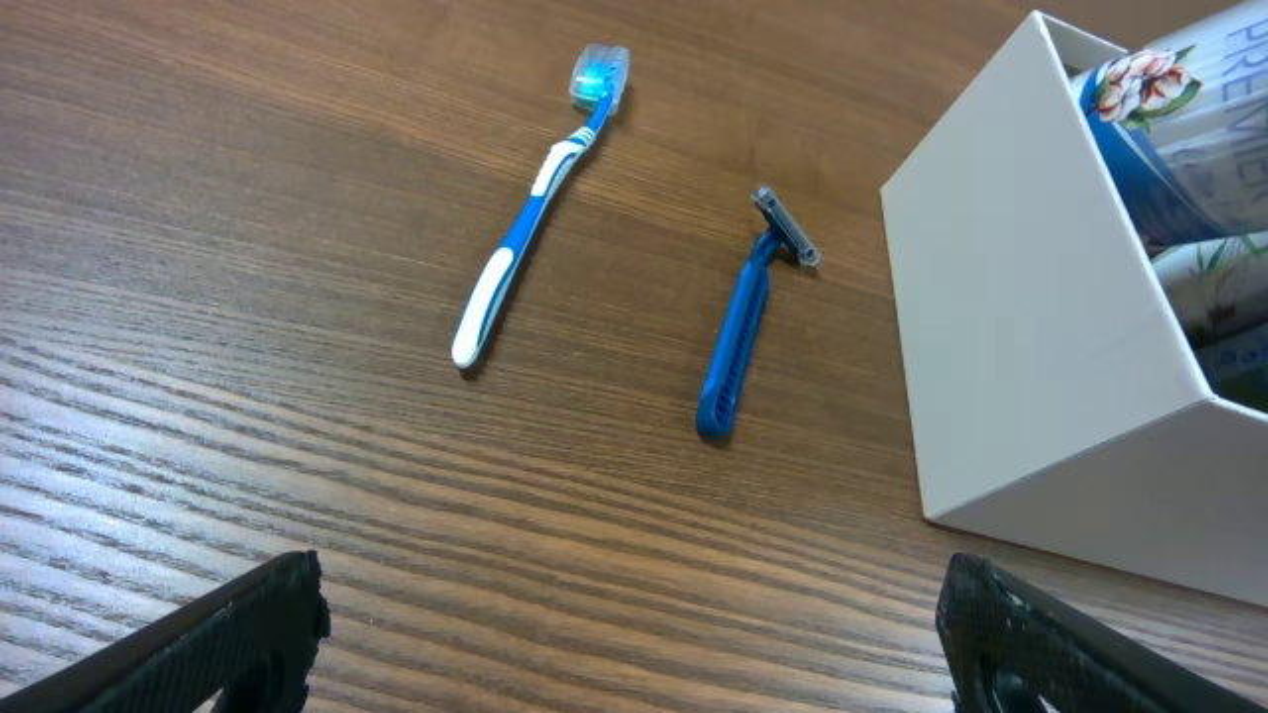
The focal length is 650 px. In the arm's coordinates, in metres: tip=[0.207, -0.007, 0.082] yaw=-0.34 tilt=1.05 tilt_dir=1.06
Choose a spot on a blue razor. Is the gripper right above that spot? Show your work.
Blue razor: at (724, 383)
Where the gripper would land: (522, 665)
Error right in the image ~ 0.061 m
Error up in the image ~ 0.094 m
Image right, in the arm's axes = (cos(yaw), sin(yaw)) = (cos(-0.34), sin(-0.34)) = (0.943, -0.333)
Image up, in the arm's axes = (-sin(yaw), cos(yaw)) = (0.333, 0.943)
Move = error right * image right + error up * image up = 0.061 * (0.943, -0.333) + 0.094 * (0.333, 0.943) = (0.089, 0.068) m
New position = tip + move = (0.207, -0.007) + (0.089, 0.068) = (0.296, 0.061) m
Distance to move = sqrt(0.089**2 + 0.068**2) = 0.112 m
Lined up (within 0.02 m)? 0.112 >= 0.02, so no
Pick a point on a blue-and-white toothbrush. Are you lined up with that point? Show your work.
Blue-and-white toothbrush: at (601, 70)
Where the gripper would land: (522, 665)
Error right in the image ~ 0.007 m
Error up in the image ~ 0.249 m
Image right, in the arm's axes = (cos(yaw), sin(yaw)) = (cos(-0.34), sin(-0.34)) = (0.943, -0.333)
Image up, in the arm's axes = (-sin(yaw), cos(yaw)) = (0.333, 0.943)
Move = error right * image right + error up * image up = 0.007 * (0.943, -0.333) + 0.249 * (0.333, 0.943) = (0.090, 0.232) m
New position = tip + move = (0.207, -0.007) + (0.090, 0.232) = (0.297, 0.225) m
Distance to move = sqrt(0.090**2 + 0.232**2) = 0.249 m
Lined up (within 0.02 m)? 0.249 >= 0.02, so no
